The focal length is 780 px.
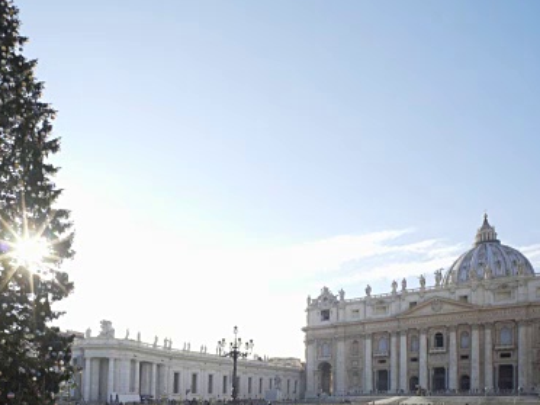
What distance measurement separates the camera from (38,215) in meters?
19.0

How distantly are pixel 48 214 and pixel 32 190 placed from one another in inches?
27.9

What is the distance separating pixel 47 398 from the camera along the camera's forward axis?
60.0 ft

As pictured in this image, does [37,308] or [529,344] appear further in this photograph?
[529,344]

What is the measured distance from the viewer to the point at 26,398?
1786cm

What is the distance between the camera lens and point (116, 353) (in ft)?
249

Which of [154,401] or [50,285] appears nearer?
[50,285]

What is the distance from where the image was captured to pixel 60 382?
61.7ft

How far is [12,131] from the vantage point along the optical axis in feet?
62.3

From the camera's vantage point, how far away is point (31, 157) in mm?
18967

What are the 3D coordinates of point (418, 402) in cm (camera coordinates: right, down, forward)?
(1308, 1768, 6976)

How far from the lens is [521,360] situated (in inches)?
3120

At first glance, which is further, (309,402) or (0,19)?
(309,402)

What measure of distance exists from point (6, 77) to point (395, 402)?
5948cm

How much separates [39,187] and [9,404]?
5216mm

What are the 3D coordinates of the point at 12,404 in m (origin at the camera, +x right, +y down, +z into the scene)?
(-5.92, 4.63, 17.56)

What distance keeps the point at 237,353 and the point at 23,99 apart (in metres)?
33.8

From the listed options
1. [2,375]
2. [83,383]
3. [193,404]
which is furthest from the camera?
[83,383]

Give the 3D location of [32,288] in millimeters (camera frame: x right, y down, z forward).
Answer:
(-5764, 2082, 18569)

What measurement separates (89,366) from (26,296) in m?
60.3

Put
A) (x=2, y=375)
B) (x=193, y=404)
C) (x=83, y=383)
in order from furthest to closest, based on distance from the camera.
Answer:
(x=83, y=383) → (x=193, y=404) → (x=2, y=375)

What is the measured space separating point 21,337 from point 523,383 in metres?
68.9

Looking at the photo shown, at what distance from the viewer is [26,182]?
18831 mm
